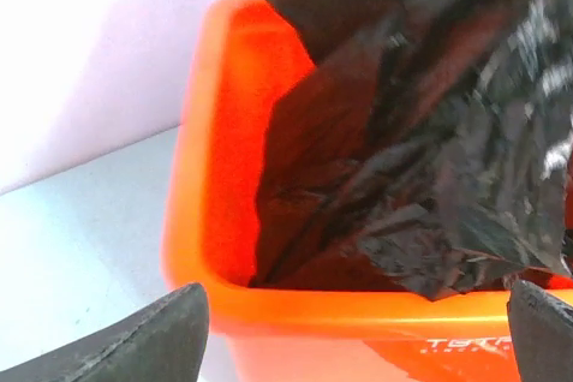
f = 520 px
* **fingertip approach distance the bag at (527,124):** 0.082 metres
* **gripper advance to level with the trash bin at (376,372):** 0.068 metres
* **gripper lateral delta to the trash bin at (376,372):** right: 0.011 metres
